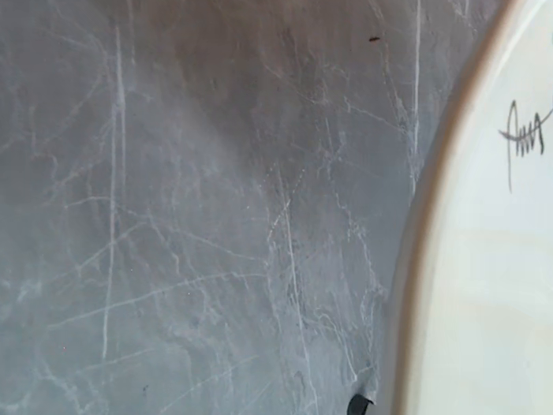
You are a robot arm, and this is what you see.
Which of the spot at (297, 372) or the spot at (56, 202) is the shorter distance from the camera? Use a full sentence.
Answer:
Out of the spot at (297, 372) and the spot at (56, 202), closest to the camera is the spot at (56, 202).
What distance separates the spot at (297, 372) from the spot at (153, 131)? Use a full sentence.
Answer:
The spot at (153, 131) lies at a distance from the spot at (297, 372) of about 15.0 cm.
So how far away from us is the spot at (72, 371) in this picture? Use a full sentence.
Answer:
In camera coordinates, the spot at (72, 371) has a depth of 22.2 cm.
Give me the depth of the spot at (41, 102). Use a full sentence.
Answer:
Along the camera's viewing axis, the spot at (41, 102) is 20.1 cm out.
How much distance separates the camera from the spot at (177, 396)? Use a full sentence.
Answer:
The distance between the lens and the spot at (177, 396) is 25.5 cm.
